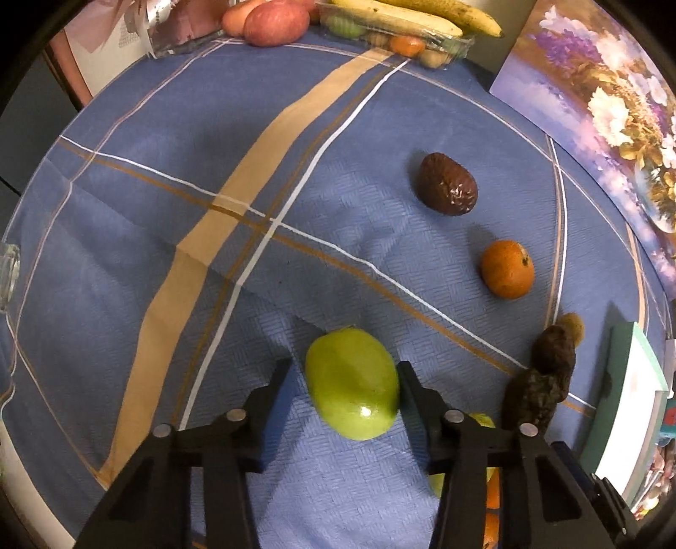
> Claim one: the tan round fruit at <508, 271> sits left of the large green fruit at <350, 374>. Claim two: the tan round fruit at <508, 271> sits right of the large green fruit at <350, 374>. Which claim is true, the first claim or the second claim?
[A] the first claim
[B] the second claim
B
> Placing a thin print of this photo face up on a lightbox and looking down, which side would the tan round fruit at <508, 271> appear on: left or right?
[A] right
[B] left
A
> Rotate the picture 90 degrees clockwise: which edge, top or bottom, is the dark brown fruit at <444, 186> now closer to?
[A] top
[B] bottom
B
